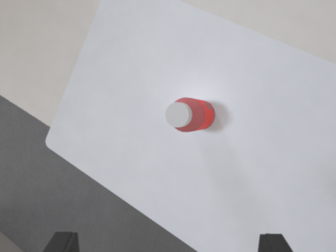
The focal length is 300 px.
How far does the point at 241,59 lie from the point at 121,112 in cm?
21.2

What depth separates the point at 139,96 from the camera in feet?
1.614

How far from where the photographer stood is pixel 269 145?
421 mm

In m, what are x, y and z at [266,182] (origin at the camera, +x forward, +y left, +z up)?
(0.424, -0.140, -0.081)

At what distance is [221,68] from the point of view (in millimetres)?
442

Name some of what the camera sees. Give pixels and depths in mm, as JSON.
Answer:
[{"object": "bottle", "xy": [190, 114], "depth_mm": 356}]

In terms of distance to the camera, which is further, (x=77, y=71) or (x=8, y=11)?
(x=8, y=11)

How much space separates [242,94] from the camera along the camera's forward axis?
43.2 centimetres

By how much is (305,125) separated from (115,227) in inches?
48.79

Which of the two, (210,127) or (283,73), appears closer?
(283,73)

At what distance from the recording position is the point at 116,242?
4.769 feet

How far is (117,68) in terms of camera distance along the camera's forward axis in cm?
50.6

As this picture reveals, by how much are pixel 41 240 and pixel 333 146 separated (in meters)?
1.644

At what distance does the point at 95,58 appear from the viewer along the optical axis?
0.521 metres

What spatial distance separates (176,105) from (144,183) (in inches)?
7.49

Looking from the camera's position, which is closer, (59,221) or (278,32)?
(278,32)

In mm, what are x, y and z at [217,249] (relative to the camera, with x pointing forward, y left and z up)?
(453, -76, -186)

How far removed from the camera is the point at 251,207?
433mm
